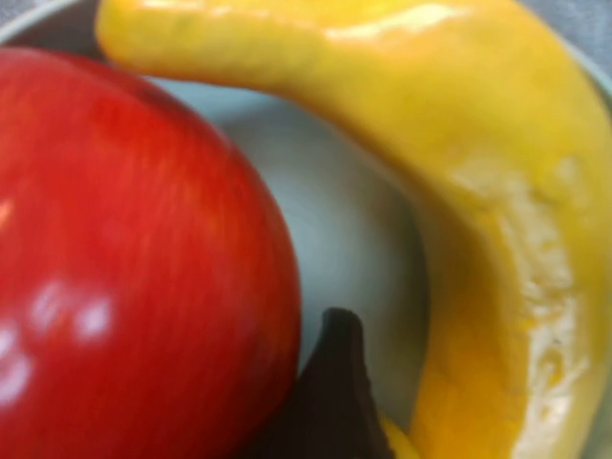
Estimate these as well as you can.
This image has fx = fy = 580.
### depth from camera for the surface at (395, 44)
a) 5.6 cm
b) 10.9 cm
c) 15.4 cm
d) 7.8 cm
d)

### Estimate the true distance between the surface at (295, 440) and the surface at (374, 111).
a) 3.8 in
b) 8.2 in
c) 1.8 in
c)

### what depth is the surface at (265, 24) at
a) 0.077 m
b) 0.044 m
a)

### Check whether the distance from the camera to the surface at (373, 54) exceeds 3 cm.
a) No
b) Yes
b)

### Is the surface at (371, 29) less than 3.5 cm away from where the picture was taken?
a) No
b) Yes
a)

